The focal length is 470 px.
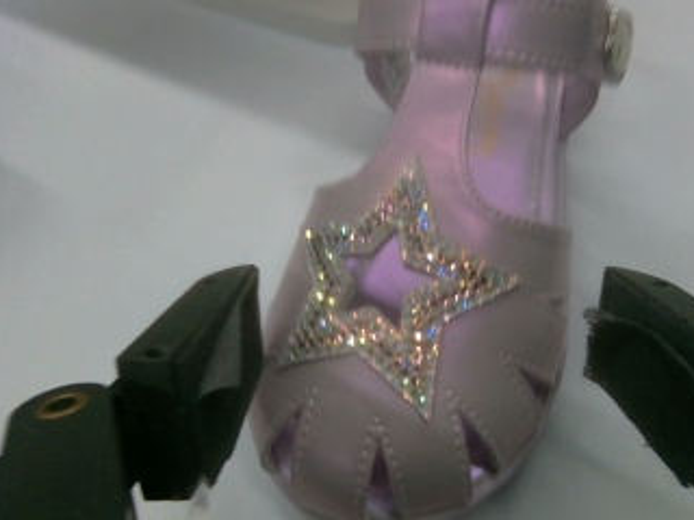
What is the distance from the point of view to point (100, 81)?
0.725ft

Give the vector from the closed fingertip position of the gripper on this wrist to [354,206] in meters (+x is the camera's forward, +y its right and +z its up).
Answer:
(0.003, -0.015, 0.022)

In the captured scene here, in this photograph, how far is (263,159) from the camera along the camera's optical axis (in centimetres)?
18.4

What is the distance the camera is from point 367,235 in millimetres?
111

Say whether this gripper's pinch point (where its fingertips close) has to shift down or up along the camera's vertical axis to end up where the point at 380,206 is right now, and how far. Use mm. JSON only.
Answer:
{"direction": "up", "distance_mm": 21}

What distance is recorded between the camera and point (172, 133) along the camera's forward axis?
0.20m

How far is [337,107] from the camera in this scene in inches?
7.56

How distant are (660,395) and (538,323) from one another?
30 millimetres

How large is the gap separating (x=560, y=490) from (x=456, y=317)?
2.64 inches

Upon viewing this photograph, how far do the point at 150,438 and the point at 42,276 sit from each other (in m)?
0.13

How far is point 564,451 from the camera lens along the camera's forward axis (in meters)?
0.12

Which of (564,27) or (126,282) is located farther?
(126,282)

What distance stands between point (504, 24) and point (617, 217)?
79 millimetres

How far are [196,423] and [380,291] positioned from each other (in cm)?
4.7

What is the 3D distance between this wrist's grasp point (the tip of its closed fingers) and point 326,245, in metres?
0.03

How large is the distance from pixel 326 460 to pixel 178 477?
0.126 feet

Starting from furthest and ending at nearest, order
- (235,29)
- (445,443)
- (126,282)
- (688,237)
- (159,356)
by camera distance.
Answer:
(235,29) → (126,282) → (688,237) → (445,443) → (159,356)

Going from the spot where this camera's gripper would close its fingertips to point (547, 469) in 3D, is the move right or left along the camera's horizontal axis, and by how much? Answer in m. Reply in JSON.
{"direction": "right", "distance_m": 0.035}

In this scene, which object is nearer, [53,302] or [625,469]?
[625,469]

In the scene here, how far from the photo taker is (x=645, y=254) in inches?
5.62

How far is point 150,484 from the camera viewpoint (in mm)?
69

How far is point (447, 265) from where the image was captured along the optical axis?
0.09m

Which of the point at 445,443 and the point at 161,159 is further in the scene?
the point at 161,159

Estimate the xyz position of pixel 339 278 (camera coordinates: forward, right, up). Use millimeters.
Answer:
(110, -2, -4)

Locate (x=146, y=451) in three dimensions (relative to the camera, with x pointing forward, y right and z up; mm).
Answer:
(68, -28, -27)

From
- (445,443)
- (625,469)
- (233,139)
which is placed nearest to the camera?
(445,443)

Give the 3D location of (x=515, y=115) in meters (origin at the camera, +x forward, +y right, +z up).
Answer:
(0.110, 0.041, 0.035)
